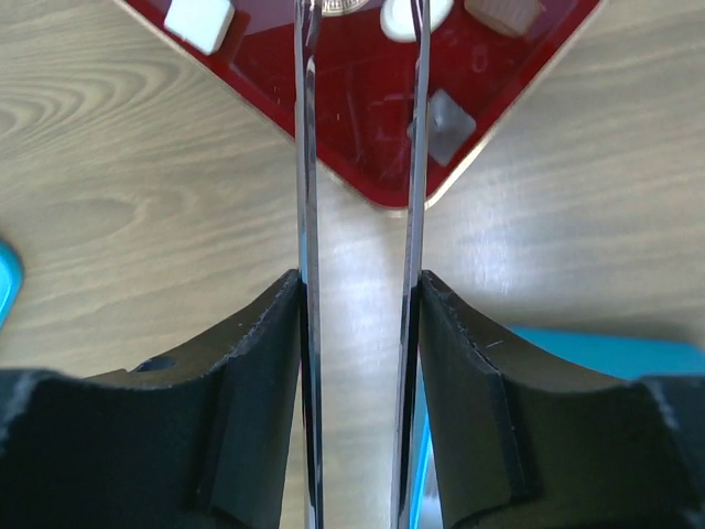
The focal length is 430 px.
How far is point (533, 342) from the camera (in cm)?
26.1
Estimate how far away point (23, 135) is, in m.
0.26
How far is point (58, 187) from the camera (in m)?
0.27
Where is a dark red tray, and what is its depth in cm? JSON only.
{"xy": [364, 122], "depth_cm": 24.6}
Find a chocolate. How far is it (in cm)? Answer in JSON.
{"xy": [198, 17], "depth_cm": 22.4}
